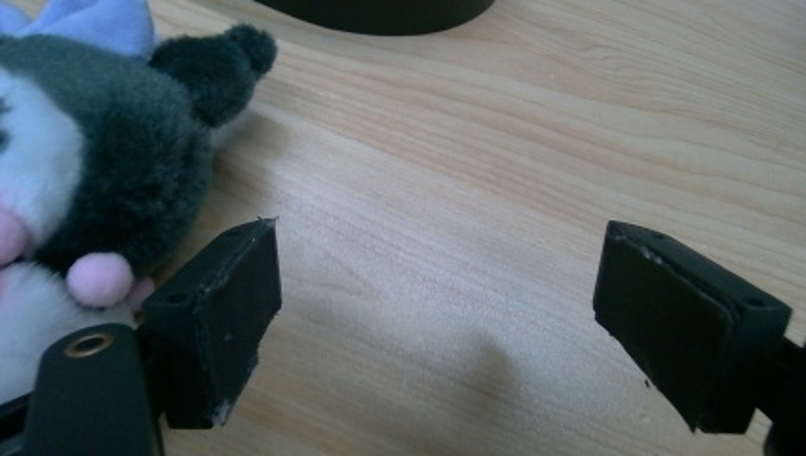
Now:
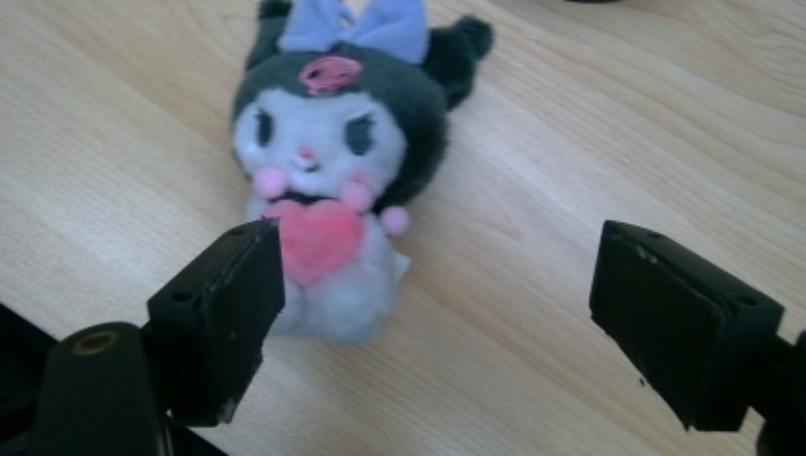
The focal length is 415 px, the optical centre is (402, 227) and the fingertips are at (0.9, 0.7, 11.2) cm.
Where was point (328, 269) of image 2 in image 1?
out of view
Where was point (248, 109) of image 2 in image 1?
out of view
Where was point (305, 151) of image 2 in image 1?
out of view
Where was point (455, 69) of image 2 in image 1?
[207, 67]
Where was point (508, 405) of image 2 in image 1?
out of view
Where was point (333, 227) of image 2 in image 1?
out of view
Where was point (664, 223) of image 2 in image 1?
[561, 240]
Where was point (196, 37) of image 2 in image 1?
out of view
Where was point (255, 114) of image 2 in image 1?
out of view
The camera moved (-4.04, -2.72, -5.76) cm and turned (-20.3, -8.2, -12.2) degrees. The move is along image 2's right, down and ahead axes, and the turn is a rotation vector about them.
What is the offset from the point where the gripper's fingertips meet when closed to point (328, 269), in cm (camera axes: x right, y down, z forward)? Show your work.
Same point in image 1: out of view, so can't triangulate
Depth by eye ≈ 11.7 cm
Right of the camera = (x − centre x) × depth / focal length = (328 − 402) × 11.7 / 415 = -2.1 cm
Down from the camera = (y − centre y) × depth / focal length = (269 − 227) × 11.7 / 415 = 1.2 cm
From the fingertips = (right, down, depth) − fingertips = (-2.1, 1.2, 11.7) − (0.9, 0.7, 11.2) = (-3.0, 0.5, 0.5) cm
Would closing now pinch that exact spot? maybe
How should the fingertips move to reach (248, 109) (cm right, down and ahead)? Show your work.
Same point in image 1: out of view, so can't triangulate
Depth by eye ≈ 13.0 cm
Right of the camera = (x − centre x) × depth / focal length = (248 − 402) × 13.0 / 415 = -4.8 cm
Down from the camera = (y − centre y) × depth / focal length = (109 − 227) × 13.0 / 415 = -3.7 cm
From the fingertips = (right, down, depth) − fingertips = (-4.8, -3.7, 13.0) − (0.9, 0.7, 11.2) = (-5.7, -4.4, 1.8) cm
Would closing now pinch that exact spot? no
